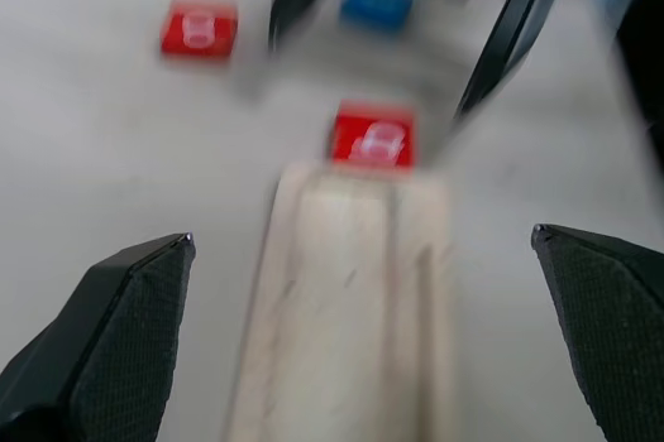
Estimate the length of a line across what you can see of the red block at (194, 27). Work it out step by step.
Real span ≈ 3.2 cm
Edge pixels: (163, 25), (236, 31)
Apparent span = √((236 - 163)² + (31 - 25)²) = 73 px
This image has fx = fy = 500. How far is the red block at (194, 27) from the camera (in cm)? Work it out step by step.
Distance = focal length · real span / apparent span = 500 · 3.2 / 73 = 21.9 cm
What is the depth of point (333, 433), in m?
0.131
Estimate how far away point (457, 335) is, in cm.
15.1
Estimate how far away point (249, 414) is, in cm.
13.1
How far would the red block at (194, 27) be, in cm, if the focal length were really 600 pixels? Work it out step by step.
Distance = focal length · real span / apparent span = 600 · 3.2 / 73 = 26.3 cm
